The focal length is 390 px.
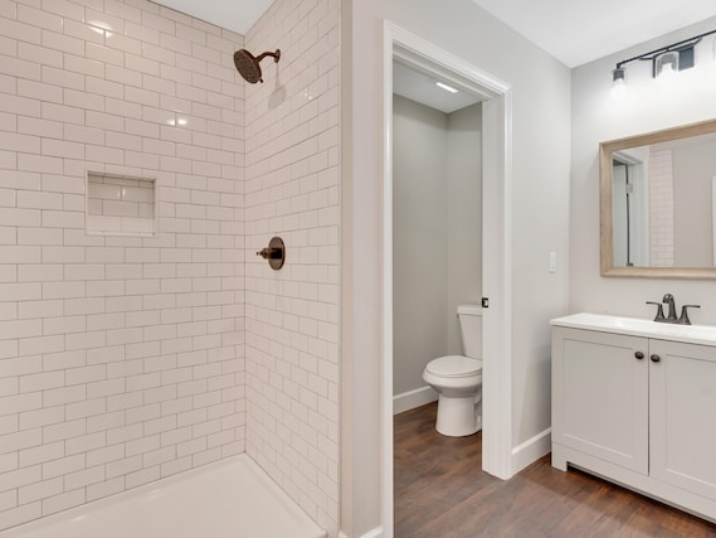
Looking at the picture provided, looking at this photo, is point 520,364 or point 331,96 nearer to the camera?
point 331,96

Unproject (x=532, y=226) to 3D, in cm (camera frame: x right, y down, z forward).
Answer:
(106, -26, 234)

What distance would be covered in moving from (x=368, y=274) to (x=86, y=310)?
52.4 inches

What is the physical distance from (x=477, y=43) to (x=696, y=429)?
6.95ft

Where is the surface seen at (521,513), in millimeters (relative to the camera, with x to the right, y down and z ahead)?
(789, 1178, 1868)

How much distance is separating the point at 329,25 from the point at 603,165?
1.93 meters

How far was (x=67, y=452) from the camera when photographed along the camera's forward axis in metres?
1.74

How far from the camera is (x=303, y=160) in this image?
1.72m

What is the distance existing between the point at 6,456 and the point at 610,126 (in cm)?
359

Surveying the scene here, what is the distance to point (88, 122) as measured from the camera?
1775mm

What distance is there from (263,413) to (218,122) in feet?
5.30

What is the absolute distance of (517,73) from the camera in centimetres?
222

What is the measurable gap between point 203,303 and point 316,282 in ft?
2.70

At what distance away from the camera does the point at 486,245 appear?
2234mm

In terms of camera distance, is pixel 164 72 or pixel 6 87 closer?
pixel 6 87

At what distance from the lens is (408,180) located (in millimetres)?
3136

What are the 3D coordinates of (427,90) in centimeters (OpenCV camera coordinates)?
(53, -137, 296)

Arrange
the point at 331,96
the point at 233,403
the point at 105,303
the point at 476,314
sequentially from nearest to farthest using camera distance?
the point at 331,96, the point at 105,303, the point at 233,403, the point at 476,314

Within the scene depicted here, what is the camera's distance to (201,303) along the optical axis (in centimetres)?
211

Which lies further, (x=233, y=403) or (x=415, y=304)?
(x=415, y=304)

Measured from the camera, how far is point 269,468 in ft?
6.63

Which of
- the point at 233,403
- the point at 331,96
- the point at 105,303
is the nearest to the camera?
the point at 331,96

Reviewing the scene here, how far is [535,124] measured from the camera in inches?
92.4
